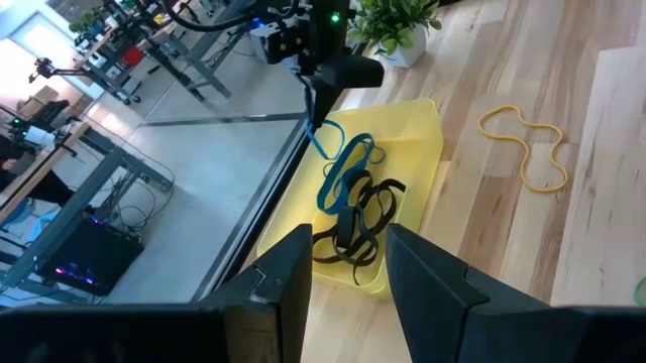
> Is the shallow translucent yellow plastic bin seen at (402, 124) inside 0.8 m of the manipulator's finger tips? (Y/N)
Y
